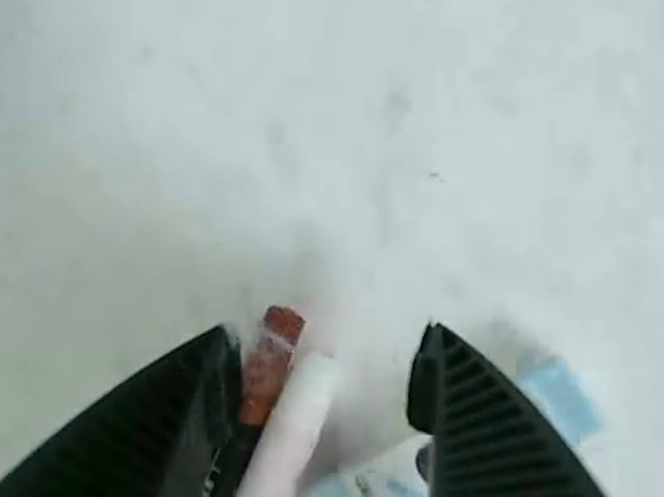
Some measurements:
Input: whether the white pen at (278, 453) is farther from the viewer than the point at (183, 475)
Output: Yes
